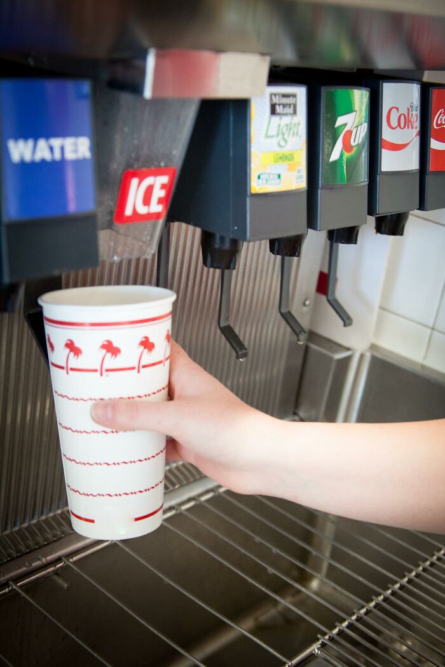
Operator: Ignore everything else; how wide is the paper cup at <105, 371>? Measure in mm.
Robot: about 85 mm
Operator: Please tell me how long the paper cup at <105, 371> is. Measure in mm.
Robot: about 193 mm
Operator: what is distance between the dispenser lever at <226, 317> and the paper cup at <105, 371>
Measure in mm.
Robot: about 188 mm
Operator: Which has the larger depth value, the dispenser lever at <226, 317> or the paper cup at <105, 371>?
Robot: the dispenser lever
